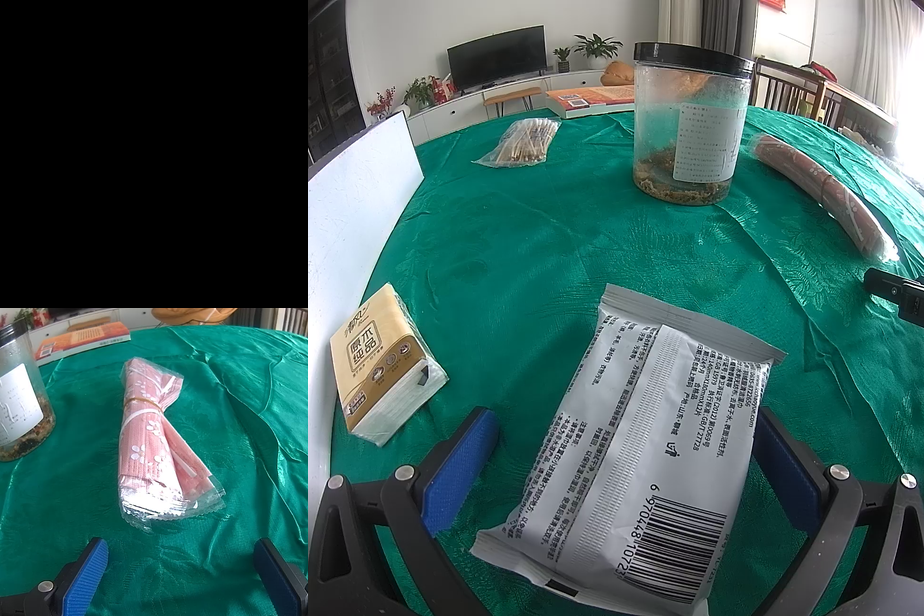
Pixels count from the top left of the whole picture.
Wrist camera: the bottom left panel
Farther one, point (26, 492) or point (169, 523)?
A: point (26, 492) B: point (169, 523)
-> A
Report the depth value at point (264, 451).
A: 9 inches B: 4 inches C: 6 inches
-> C
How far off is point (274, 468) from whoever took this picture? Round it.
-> 6 inches
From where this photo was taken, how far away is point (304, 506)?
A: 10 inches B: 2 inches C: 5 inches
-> C
